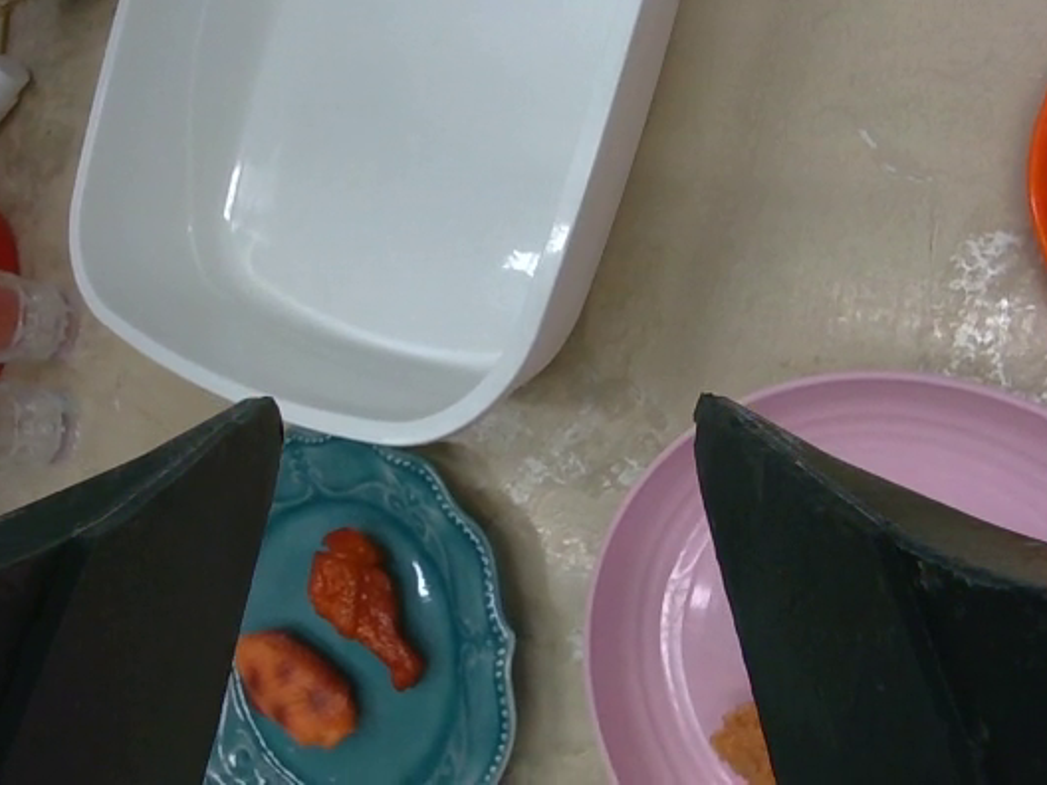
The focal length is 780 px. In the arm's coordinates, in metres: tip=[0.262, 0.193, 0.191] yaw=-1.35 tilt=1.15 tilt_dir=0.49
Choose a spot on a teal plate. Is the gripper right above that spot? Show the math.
Teal plate: pixel (437, 734)
Spot straight below the gripper: (721, 447)
Gap right in the picture ~ -0.125 m
Gap up in the picture ~ -0.119 m
Picture right, in the arm's axes = (cos(yaw), sin(yaw)) = (cos(-1.35), sin(-1.35)) = (0.219, -0.976)
Picture up, in the arm's axes = (-sin(yaw), cos(yaw)) = (0.976, 0.219)
Move = gap right * picture right + gap up * picture up = -0.125 * (0.219, -0.976) + (-0.119) * (0.976, 0.219) = (-0.144, 0.096) m
Target = tip + move = (0.262, 0.193) + (-0.144, 0.096) = (0.118, 0.289) m
Length of the move = sqrt((-0.144)**2 + 0.096**2) = 0.173 m
Lined up (within 0.02 m)? 0.173 >= 0.02, so no
